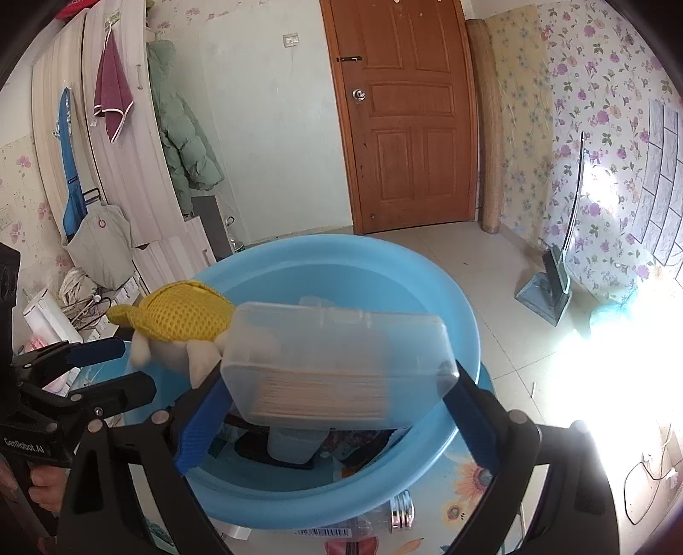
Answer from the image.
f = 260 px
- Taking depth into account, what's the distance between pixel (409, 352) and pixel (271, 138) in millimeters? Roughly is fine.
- approximately 1495 mm
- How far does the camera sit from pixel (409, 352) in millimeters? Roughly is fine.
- approximately 89 mm
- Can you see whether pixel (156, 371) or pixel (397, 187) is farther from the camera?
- pixel (397, 187)
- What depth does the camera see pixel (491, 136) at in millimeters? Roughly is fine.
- approximately 1182 mm
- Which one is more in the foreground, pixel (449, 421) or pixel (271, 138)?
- pixel (449, 421)
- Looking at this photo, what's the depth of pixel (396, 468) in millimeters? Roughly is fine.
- approximately 84 mm
